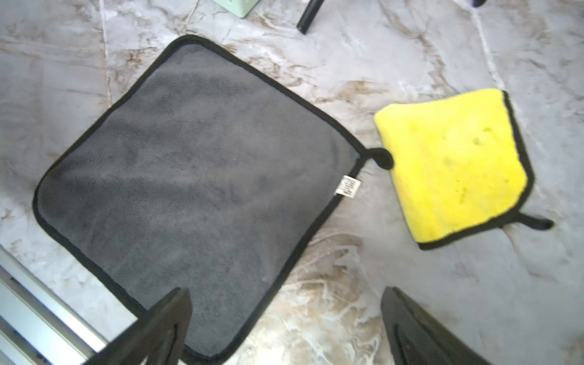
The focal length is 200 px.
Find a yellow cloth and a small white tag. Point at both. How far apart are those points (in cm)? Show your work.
Yellow cloth: pixel (459, 174), depth ≈ 23.3 cm
Small white tag: pixel (347, 188), depth ≈ 24.3 cm
Gap in the image plane ≈ 12.6 cm
Depth gap = 24.3 - 23.3 = 1.0 cm
Total distance = √(gap in the image plane² + depth gap²) = √(12.6² + 1.0²) = 12.6 cm
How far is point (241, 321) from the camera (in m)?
0.209
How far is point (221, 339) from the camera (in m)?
0.205
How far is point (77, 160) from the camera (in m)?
0.242
